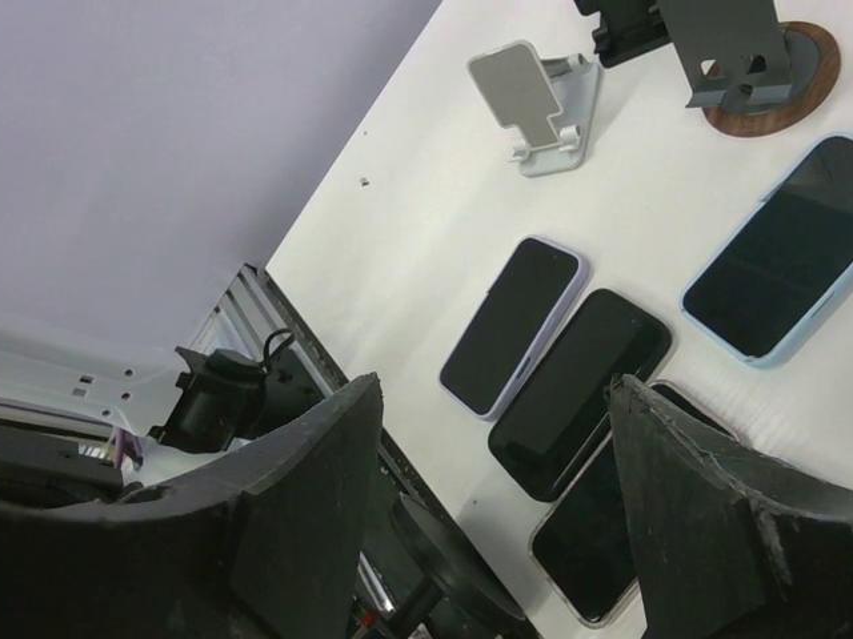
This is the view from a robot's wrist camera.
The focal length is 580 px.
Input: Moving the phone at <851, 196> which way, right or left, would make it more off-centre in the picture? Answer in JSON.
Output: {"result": "right"}
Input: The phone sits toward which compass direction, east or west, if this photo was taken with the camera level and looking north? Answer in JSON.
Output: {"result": "east"}
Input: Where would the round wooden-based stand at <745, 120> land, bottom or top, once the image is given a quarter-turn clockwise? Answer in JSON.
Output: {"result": "bottom"}
